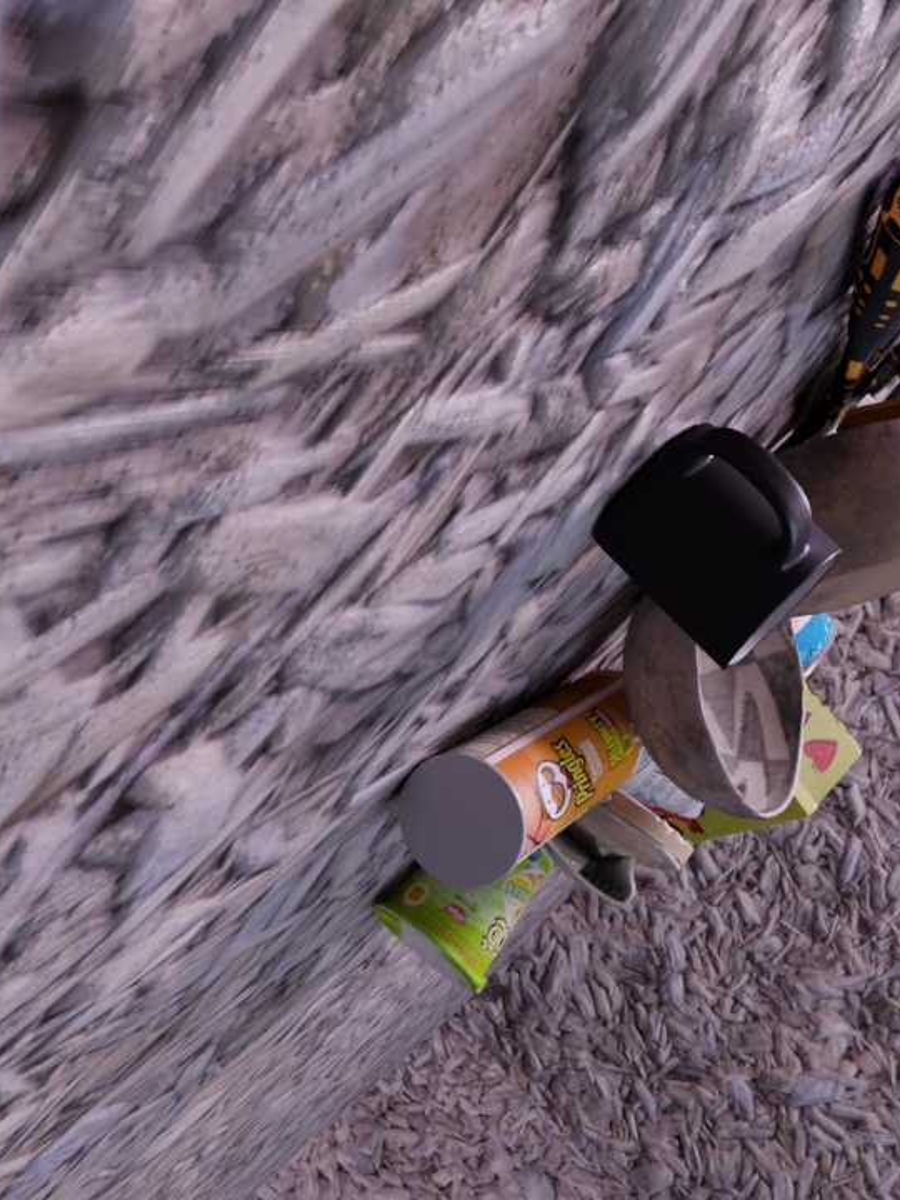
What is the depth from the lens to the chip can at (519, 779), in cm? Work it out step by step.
Edges: (407, 849), (632, 726)
Real span across the line of sight ≈ 15.3 cm
Apparent span = √((632 - 407)² + (849 - 726)²) = 256 px
Focal length ≈ 1530 px
Distance from the camera = focal length · real span / apparent span = 1530 · 15.3 / 256 = 91.4 cm
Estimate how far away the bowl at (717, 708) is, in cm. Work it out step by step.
Edges: (782, 619), (780, 812)
Real span across the line of sight ≈ 12.1 cm
Apparent span = √((782 - 780)² + (812 - 619)²) = 193 px
Distance from the camera = focal length · real span / apparent span = 1530 · 12.1 / 193 = 95.9 cm
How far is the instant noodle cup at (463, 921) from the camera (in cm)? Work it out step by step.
Edges: (544, 852), (467, 985)
Real span across the line of sight ≈ 11.3 cm
Apparent span = √((544 - 467)² + (985 - 852)²) = 154 px
Distance from the camera = focal length · real span / apparent span = 1530 · 11.3 / 154 = 112.3 cm
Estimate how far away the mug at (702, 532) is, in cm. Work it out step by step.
Edges: (644, 460), (791, 613)
Real span across the line of sight ≈ 9.7 cm
Apparent span = √((791 - 644)² + (613 - 460)²) = 212 px
Distance from the camera = focal length · real span / apparent span = 1530 · 9.7 / 212 = 70.0 cm
